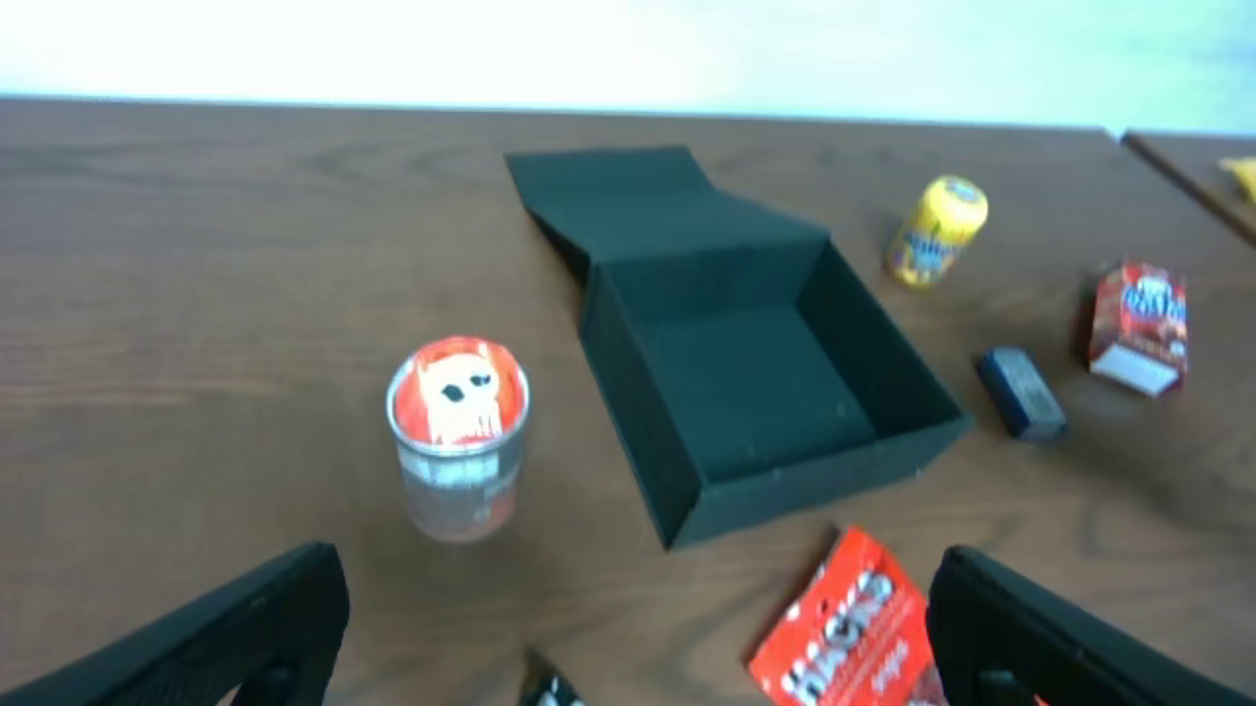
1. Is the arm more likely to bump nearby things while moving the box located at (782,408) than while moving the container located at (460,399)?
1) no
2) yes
2)
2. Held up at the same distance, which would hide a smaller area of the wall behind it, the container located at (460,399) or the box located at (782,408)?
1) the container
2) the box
1)
